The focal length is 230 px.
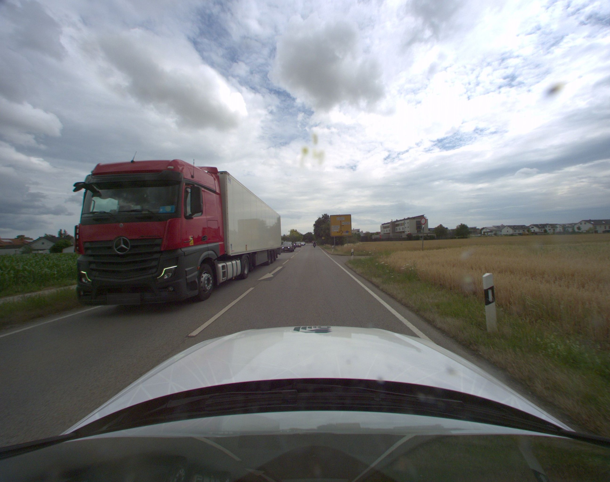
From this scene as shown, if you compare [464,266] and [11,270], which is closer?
[464,266]

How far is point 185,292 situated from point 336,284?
4538mm

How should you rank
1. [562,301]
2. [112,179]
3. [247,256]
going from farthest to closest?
[247,256] > [112,179] > [562,301]

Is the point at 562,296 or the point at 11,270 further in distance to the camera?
the point at 11,270

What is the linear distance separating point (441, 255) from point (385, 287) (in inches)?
264

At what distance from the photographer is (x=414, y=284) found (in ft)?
22.7

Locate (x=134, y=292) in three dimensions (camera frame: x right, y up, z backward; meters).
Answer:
(-4.28, -1.27, -5.58)

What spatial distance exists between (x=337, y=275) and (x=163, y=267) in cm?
662

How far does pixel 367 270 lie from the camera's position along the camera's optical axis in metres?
10.1

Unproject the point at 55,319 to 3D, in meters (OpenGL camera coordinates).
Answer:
(-5.62, -1.75, -5.05)

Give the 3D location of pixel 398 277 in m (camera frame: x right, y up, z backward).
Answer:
(3.34, -1.40, -8.57)

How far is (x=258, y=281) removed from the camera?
872cm

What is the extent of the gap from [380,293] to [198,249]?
16.8ft

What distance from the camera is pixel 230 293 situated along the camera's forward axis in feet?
22.7

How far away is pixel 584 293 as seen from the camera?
3653 millimetres

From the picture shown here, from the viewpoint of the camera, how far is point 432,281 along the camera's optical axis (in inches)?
302

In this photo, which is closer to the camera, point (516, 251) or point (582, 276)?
point (582, 276)

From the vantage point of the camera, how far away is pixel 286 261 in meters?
17.5

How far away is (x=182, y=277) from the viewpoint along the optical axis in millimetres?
5575

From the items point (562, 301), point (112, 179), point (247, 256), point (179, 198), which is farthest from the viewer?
point (247, 256)

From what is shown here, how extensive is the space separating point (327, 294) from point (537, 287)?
172 inches

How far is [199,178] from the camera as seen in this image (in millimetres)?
6372

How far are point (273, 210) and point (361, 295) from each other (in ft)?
41.9
